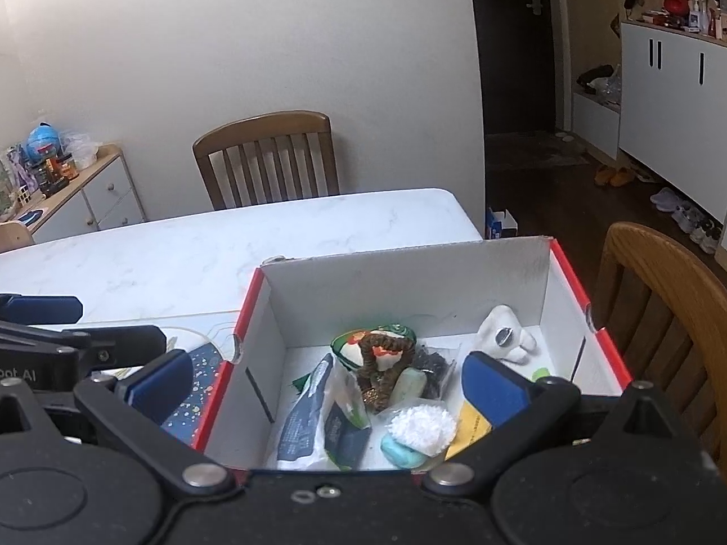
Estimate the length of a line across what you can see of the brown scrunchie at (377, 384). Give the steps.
Physical span ~ 6.5 cm
Edges: (374, 410), (388, 336)
Span in the image = sqrt((388 - 374)**2 + (410 - 336)**2) = 75 px
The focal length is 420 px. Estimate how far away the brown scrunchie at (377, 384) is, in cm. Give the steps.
Distance from the camera = focal length * physical span / span in the image = 420 * 6.5 / 75 = 36.4 cm
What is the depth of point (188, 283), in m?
0.591
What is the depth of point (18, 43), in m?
1.113
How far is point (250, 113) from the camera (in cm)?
132.2
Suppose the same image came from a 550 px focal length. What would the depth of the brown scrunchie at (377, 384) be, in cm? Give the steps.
Distance from the camera = focal length * physical span / span in the image = 550 * 6.5 / 75 = 47.7 cm
